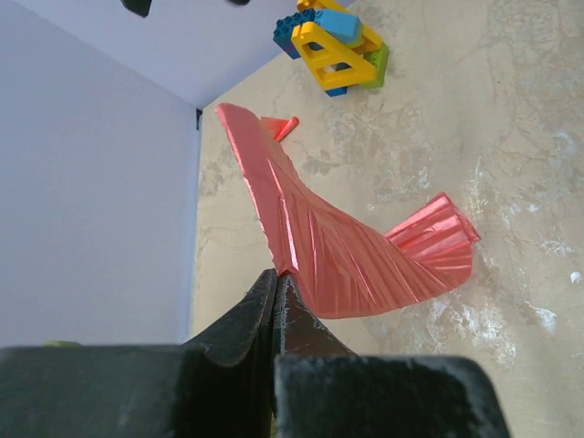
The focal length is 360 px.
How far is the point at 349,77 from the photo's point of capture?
0.53 metres

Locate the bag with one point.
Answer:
(347,246)

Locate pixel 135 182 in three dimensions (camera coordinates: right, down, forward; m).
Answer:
(-0.323, -0.079, 0.704)

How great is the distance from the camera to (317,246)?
16.0cm

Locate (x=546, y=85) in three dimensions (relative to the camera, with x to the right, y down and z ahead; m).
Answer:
(0.275, -0.151, 0.389)

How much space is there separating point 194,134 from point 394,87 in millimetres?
524

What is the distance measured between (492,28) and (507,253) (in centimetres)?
28.9

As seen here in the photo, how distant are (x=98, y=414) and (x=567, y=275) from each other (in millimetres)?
411

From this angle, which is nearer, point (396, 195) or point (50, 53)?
point (396, 195)

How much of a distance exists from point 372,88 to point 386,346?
1.219ft

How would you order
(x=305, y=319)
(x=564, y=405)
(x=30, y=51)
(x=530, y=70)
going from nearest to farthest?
(x=305, y=319)
(x=564, y=405)
(x=530, y=70)
(x=30, y=51)

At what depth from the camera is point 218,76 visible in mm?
799

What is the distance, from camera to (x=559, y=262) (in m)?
0.34

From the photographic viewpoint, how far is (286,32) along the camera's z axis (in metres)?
0.48

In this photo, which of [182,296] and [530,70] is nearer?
[530,70]

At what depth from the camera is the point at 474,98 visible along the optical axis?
43.7 centimetres

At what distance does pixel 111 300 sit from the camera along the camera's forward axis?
1.993 ft

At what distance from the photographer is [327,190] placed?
54.7cm
